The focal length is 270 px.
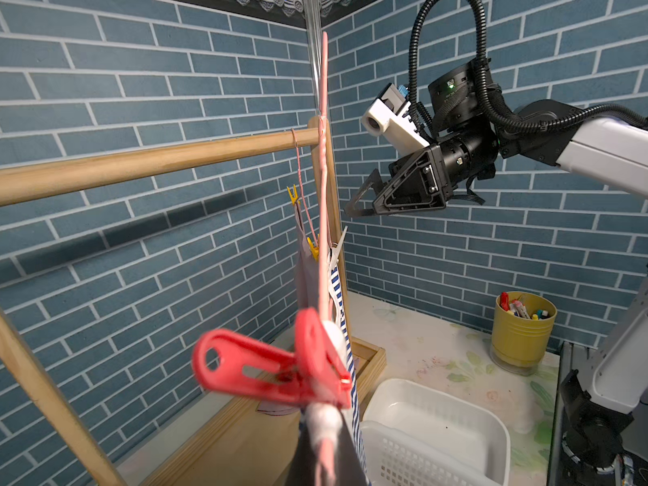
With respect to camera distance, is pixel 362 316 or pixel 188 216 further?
pixel 362 316

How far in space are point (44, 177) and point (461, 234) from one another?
0.862 meters

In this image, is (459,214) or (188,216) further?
(459,214)

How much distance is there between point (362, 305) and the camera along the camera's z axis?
97.2 centimetres

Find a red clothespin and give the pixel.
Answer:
(280,370)

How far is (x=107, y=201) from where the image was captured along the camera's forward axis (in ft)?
1.738

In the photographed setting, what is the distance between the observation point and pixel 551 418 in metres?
0.543

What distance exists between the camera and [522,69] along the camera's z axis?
0.604 meters

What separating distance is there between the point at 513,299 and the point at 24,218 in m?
1.021

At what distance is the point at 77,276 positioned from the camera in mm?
507

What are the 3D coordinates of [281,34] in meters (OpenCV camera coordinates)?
(-0.117, -0.531, 0.778)

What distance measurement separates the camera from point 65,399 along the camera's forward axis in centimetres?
29.4

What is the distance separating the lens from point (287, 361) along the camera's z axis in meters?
0.085

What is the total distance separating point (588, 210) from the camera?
60.7 centimetres

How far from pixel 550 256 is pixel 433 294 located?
1.112 feet

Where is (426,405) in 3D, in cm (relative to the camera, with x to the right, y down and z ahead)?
(22.5, 33.3, 57.4)

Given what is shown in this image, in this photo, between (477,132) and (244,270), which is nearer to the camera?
(477,132)

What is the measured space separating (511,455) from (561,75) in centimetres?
70.8
